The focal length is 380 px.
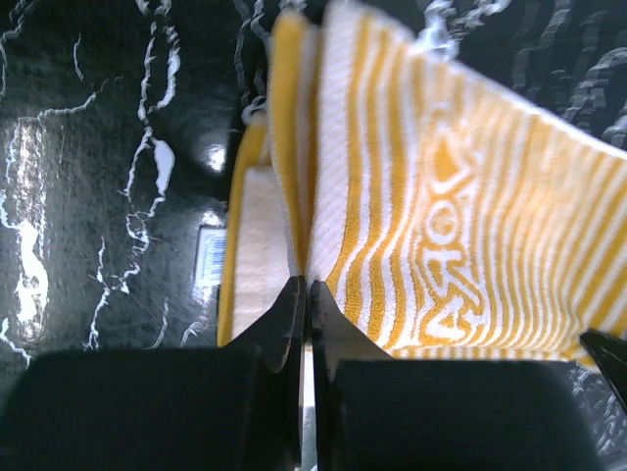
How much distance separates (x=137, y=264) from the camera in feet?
0.674

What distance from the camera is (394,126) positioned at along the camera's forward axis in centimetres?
22.2

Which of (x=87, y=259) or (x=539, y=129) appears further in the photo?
(x=539, y=129)

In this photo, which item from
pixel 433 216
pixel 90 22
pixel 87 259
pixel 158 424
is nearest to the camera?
pixel 158 424

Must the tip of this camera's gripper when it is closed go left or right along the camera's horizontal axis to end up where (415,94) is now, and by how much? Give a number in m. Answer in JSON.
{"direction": "right", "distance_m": 0.062}

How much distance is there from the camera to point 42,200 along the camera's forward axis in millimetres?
177

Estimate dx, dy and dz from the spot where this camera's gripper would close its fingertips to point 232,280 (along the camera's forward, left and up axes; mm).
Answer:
(78, 47, -5)

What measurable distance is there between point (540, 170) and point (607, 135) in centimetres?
10.8

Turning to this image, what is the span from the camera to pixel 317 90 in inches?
7.88

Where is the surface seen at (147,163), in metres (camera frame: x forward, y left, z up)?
(0.190, 0.084, 0.038)

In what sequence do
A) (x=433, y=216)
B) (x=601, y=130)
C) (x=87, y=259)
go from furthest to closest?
(x=601, y=130) > (x=433, y=216) > (x=87, y=259)

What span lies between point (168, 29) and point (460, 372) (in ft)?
0.637

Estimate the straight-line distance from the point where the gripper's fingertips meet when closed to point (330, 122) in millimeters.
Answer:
97

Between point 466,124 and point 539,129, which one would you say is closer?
point 466,124

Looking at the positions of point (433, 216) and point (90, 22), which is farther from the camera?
point (433, 216)

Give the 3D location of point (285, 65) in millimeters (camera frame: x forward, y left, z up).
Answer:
(194, 15, 89)

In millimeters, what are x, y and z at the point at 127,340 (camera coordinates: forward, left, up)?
(218, 108, -59)

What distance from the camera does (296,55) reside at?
0.196 meters

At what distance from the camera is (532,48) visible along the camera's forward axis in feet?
0.856

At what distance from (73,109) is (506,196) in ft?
0.865

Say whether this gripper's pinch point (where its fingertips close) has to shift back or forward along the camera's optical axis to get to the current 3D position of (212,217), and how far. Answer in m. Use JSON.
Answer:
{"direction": "forward", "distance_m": 0.064}

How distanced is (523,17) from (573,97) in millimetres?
86

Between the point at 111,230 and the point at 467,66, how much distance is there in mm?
235

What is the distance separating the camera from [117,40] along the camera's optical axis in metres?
0.168

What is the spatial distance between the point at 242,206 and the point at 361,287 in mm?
81

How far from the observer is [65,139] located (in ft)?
0.566

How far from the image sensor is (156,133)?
0.187m
